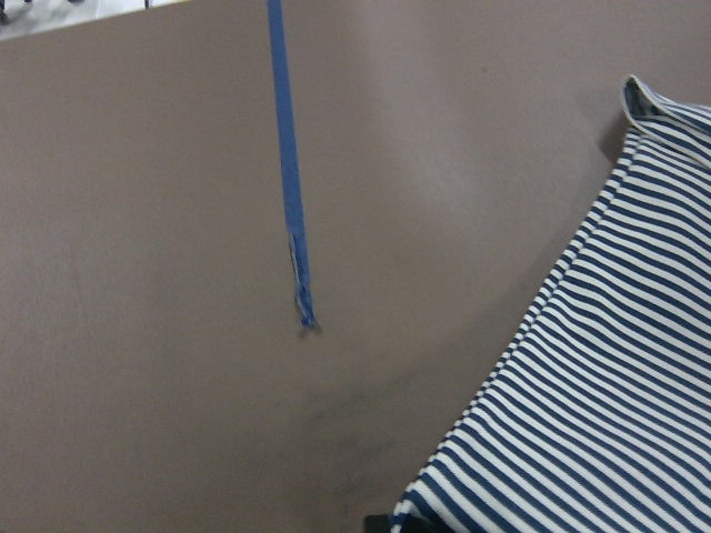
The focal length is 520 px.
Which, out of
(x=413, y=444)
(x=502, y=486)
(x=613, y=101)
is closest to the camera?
(x=502, y=486)

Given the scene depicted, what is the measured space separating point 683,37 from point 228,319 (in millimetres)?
304

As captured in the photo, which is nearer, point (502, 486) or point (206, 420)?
point (502, 486)

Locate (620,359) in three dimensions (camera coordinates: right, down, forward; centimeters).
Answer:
(11.6, 3.9, 22.6)

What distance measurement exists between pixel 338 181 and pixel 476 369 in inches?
4.96

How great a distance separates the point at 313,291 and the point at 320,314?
0.013 metres

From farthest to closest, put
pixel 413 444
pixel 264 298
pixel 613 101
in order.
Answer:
pixel 613 101 → pixel 264 298 → pixel 413 444

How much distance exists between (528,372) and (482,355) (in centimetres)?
2.1

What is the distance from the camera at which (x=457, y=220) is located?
268 mm

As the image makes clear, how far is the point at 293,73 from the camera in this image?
32.7 cm

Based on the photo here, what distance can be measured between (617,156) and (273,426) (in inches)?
8.72

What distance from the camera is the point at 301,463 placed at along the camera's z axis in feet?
0.742

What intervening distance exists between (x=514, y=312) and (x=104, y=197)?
24.0 cm

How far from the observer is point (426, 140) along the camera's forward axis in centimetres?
29.2

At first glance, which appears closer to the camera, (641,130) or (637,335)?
(637,335)

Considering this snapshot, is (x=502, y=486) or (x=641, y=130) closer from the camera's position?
(x=502, y=486)

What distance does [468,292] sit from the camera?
250 millimetres

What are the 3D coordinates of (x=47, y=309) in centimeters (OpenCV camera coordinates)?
(-16.6, 2.1, 27.8)

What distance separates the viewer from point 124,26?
37.0cm

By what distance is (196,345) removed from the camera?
257mm

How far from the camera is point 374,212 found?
0.905ft

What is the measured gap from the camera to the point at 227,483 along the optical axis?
0.743 feet

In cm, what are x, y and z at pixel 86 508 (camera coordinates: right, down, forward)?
(-12.1, 10.7, 23.0)
